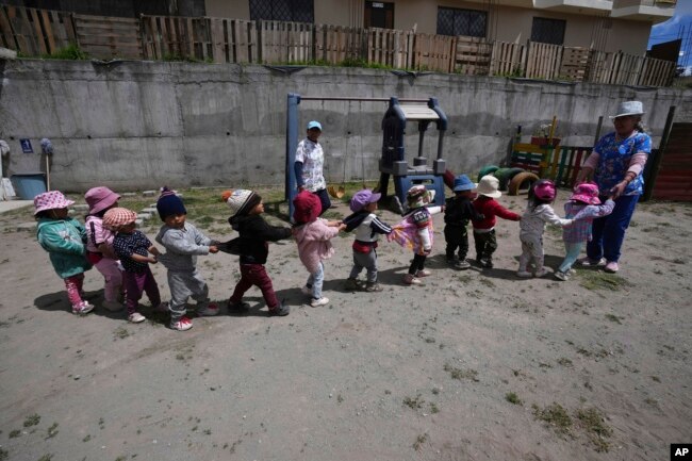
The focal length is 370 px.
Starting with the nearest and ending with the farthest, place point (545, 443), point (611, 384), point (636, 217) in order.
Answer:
point (545, 443), point (611, 384), point (636, 217)

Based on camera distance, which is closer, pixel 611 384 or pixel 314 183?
pixel 611 384

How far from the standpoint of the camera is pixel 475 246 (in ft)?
18.7

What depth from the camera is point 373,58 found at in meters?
11.0

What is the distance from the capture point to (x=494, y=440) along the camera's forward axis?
249 cm

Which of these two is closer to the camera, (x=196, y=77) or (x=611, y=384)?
(x=611, y=384)

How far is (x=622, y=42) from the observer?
17.4 metres

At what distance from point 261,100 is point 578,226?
26.0 ft

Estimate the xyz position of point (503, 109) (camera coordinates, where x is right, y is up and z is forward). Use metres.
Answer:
(5.09, 3.94, 12.00)

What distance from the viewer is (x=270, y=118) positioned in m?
9.87

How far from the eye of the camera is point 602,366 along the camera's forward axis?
10.6 feet

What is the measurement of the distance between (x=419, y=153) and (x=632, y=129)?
14.6 feet

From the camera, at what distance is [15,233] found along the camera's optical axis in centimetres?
654

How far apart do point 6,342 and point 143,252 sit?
4.98ft

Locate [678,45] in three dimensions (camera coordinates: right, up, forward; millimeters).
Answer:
(15240, 8486, 16953)

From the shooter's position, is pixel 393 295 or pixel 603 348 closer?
pixel 603 348

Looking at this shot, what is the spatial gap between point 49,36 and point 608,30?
2129cm

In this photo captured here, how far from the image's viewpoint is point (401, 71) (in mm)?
10617

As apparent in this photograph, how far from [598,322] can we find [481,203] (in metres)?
1.92

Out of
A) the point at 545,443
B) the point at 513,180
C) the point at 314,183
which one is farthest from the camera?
the point at 513,180

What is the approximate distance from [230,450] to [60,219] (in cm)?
299

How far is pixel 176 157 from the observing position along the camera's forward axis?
954 cm

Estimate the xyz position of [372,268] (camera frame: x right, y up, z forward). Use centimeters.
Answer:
(32, -47, 449)
